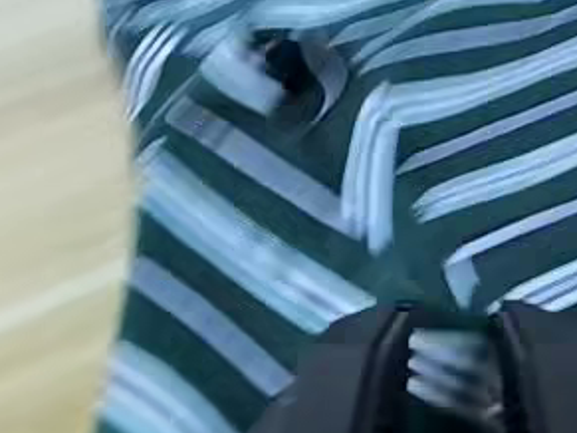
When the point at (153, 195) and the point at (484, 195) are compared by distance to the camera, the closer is the point at (484, 195).
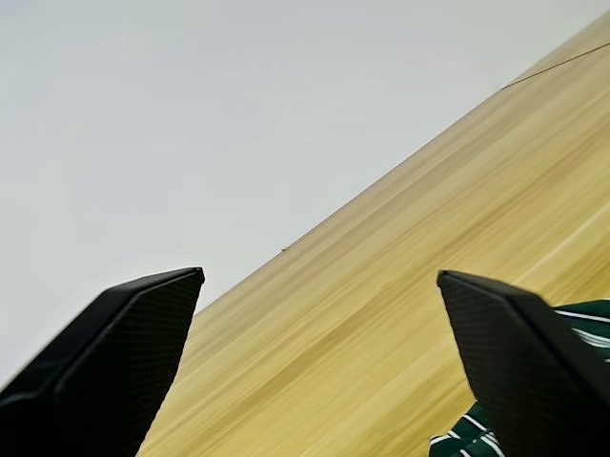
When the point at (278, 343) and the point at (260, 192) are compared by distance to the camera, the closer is the point at (278, 343).
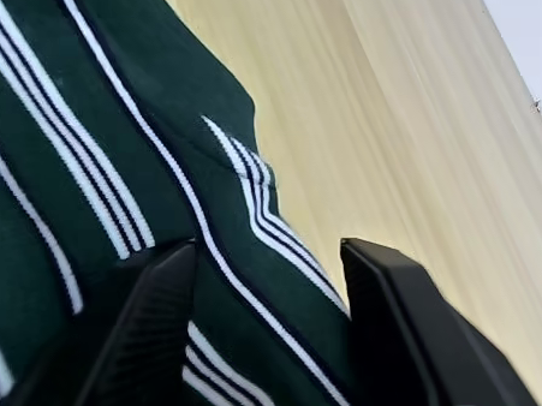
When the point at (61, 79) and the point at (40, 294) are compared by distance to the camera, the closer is the point at (40, 294).
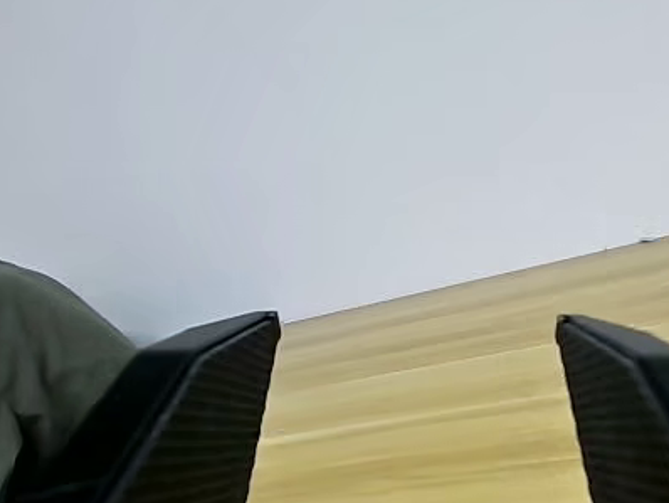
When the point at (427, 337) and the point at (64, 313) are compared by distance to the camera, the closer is the point at (427, 337).
